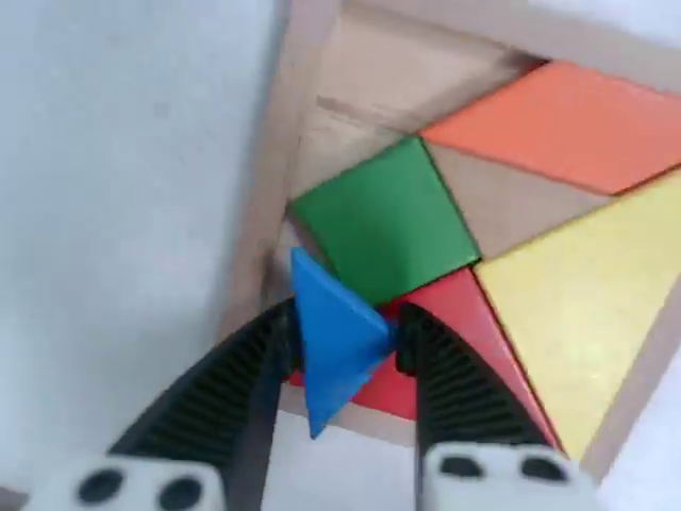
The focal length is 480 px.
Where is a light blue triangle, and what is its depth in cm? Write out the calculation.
Pixel: (332, 341)
Opposite edges: (302, 343), (392, 331)
Size in pixels = √((392 − 302)² + (343 − 331)²) = 91 px
Real size ≈ 2.3 cm
Depth = focal length × real size ÷ size in pixels = 480 × 2.3 ÷ 91 = 12.1 cm
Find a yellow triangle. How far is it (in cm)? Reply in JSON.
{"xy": [585, 309], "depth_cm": 12.1}
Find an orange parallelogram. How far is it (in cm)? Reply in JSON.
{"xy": [553, 112], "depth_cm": 10.8}
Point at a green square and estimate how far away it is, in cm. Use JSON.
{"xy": [388, 218], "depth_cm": 11.8}
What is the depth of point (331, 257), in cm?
12.2
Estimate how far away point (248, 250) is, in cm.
12.7
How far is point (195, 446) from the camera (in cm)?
8.2
